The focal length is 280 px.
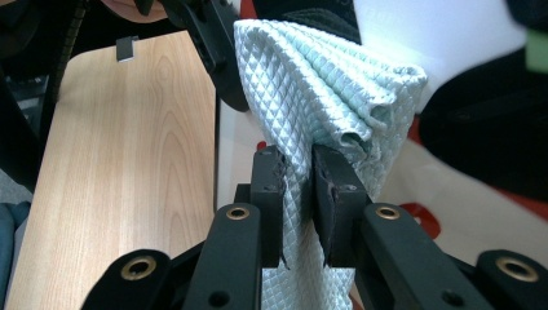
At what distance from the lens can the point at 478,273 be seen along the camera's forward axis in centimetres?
5.4

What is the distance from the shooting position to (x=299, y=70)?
0.082m

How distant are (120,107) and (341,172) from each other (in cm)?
29.5

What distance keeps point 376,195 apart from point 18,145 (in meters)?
0.432

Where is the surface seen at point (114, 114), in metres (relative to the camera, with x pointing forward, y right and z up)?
(0.299, -0.169, 0.043)

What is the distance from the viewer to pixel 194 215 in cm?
23.0

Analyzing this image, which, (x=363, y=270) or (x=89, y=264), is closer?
(x=363, y=270)

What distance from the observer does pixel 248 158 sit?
0.466ft

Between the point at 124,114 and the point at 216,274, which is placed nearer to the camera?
the point at 216,274

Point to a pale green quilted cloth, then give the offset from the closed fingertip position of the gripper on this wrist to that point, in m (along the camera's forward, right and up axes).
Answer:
(323, 97), offset (-0.030, 0.006, 0.023)

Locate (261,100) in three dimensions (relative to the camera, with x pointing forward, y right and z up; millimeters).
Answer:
(89, -4, 17)

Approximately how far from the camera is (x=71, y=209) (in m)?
0.240

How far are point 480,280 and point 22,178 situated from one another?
1.665ft

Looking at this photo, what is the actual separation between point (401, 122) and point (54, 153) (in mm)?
319

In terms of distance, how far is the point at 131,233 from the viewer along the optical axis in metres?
0.225

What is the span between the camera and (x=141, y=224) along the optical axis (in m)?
0.229

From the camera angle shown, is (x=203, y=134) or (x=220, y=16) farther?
(x=203, y=134)

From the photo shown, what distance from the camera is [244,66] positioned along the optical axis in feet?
0.287
